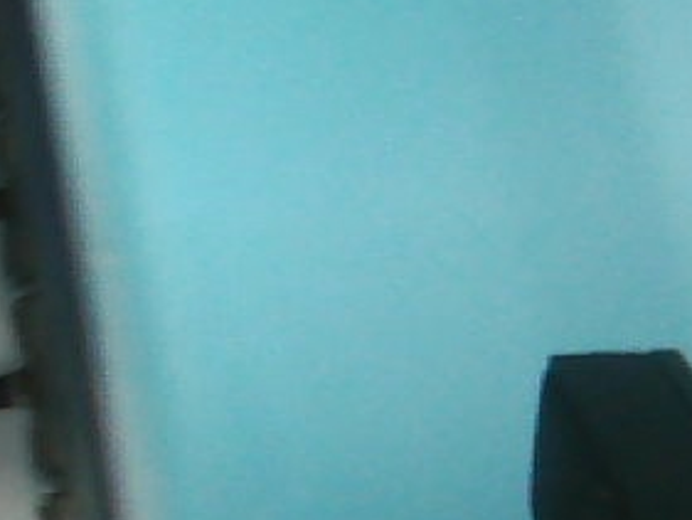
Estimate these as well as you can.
| the blue bin @ (x=510, y=38) camera depth | 261 millimeters |
| the surface at (x=530, y=395) camera depth | 250 millimeters |
| the surface at (x=683, y=181) camera depth | 264 millimeters |
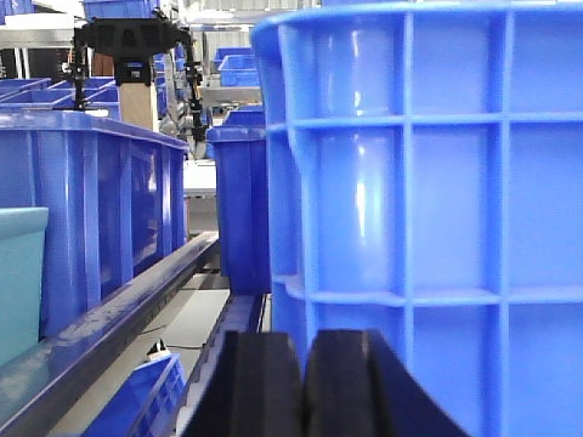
| the surface at (x=347, y=277) camera depth | 208 millimeters |
| the surface at (x=422, y=310) camera depth | 209 millimeters |
| the dark ribbed crate @ (x=481, y=239) camera depth | 204 millimeters |
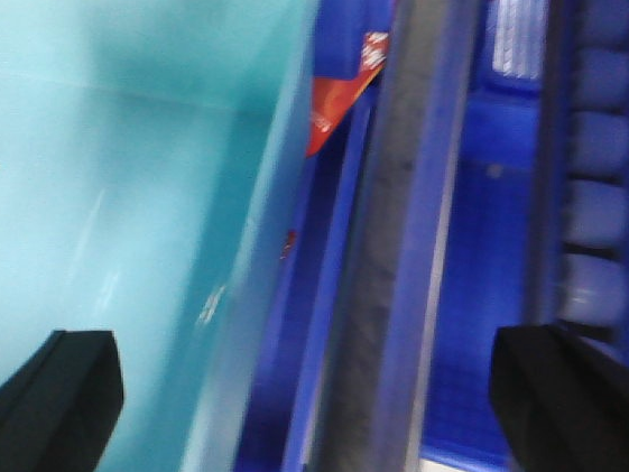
| the steel bar @ (x=398, y=244) camera depth | 239 millimeters |
| the blue bin @ (x=83, y=186) camera depth | 271 millimeters |
| the surface at (x=267, y=10) camera depth | 222 millimeters |
